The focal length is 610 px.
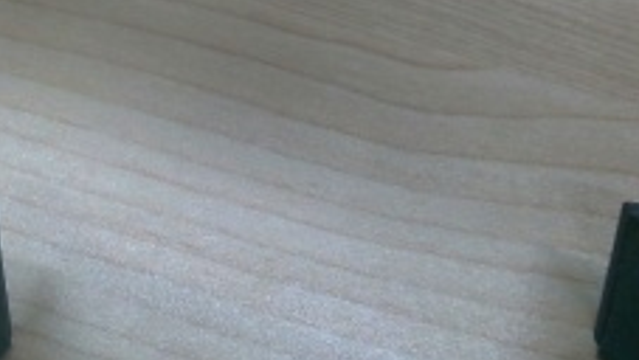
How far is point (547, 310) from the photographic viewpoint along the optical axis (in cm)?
10.1

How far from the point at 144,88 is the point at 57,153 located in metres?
0.020

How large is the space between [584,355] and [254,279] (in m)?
0.052

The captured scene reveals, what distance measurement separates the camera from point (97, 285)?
0.311 feet

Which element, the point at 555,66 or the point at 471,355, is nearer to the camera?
the point at 471,355

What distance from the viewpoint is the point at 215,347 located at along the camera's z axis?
0.305 feet

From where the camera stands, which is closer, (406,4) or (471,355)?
(471,355)

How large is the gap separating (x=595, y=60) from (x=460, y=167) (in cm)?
3.7

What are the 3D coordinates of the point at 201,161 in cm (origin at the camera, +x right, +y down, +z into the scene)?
(-2.1, -0.3, 10.6)

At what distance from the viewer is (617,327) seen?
89 mm

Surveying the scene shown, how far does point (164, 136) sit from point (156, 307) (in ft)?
0.101

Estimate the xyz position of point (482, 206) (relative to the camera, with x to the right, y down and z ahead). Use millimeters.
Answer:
(27, 5, 107)

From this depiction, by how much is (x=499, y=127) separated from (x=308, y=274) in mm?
44

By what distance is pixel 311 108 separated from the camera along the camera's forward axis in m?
0.112

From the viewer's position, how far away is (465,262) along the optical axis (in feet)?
0.338

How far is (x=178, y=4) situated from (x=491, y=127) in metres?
0.064

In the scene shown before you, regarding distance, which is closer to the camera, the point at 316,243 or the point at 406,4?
the point at 316,243

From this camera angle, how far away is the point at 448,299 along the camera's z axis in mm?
100

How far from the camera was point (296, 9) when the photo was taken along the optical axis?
12.1 centimetres

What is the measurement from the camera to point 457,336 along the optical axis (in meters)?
0.098

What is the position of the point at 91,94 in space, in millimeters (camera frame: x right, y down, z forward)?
(-42, -16, 109)
